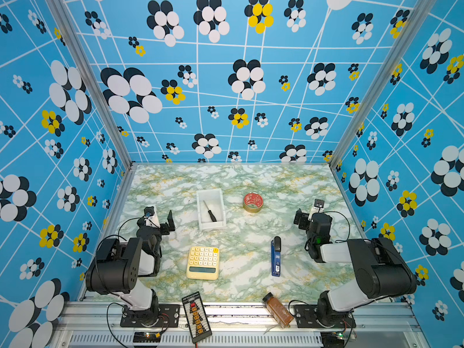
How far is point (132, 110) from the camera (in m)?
1.006
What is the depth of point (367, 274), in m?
0.466
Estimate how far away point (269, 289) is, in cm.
81.0
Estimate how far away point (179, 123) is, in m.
1.076
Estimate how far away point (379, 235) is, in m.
0.908
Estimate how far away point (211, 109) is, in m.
1.016
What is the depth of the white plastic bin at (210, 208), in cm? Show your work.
Edge pixels: (198, 209), (223, 207)
Actual size: about 12.4 cm
Size in the image = sqrt((223 - 198)^2 + (209 - 207)^2) = 25 px
Focal length: about 210 px
Distance from the camera = focal length * actual size / size in the image = 210 * 12.4 / 25 = 104.2 cm
